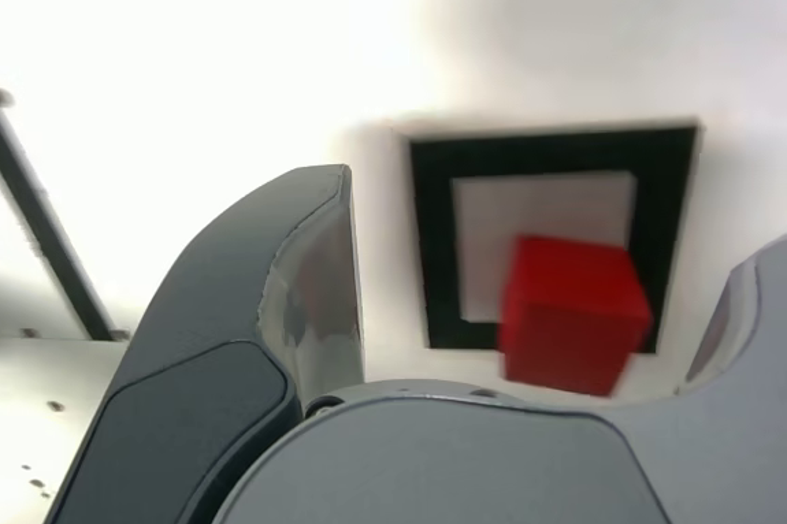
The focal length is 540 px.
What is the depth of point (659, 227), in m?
0.195
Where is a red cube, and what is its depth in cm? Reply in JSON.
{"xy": [575, 320], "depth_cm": 17.6}
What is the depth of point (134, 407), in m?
0.068
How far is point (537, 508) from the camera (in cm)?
5.0
